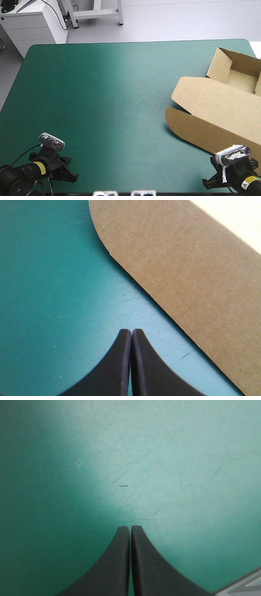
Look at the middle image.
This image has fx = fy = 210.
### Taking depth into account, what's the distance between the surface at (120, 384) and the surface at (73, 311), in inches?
7

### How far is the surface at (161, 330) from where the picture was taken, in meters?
0.23

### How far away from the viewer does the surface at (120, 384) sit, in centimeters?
7

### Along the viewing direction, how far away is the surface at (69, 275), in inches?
10

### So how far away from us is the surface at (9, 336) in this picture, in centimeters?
24

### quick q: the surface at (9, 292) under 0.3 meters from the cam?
yes

